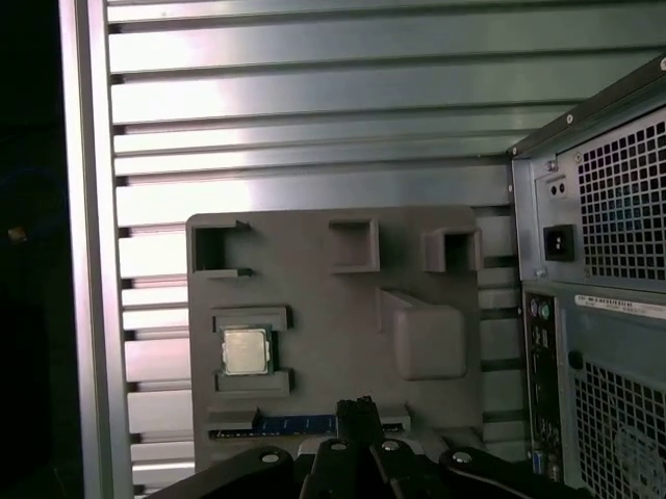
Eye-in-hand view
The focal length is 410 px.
- the spot at pixel (570,66) camera range: 0.320 meters
- distance between the spot at pixel (430,213) and the spot at pixel (319,483): 0.249 meters
- distance the spot at pixel (560,84) to the spot at pixel (374,101): 0.147 meters
- depth reading for the spot at pixel (430,213): 0.312 meters
- the spot at pixel (459,148) distance from lens: 0.319 meters
